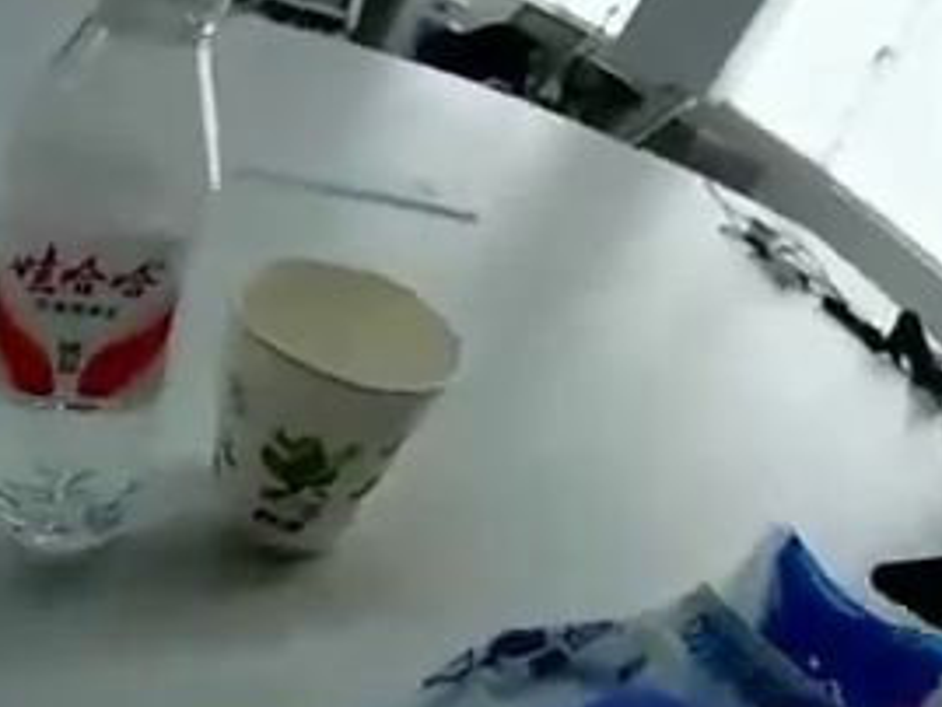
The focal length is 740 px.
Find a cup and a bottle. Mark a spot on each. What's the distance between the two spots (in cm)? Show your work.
Cup: at (351, 330), depth ≈ 22.7 cm
Bottle: at (117, 155), depth ≈ 13.2 cm
Offset in the image plane ≈ 4.2 cm
Depth offset = 22.7 − 13.2 = 9.5 cm
Total distance = √(offset in the image plane² + depth offset²) = √(4.2² + 9.5²) = 10.4 cm
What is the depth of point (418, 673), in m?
0.229
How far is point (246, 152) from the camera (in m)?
0.491
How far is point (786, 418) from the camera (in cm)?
57.9
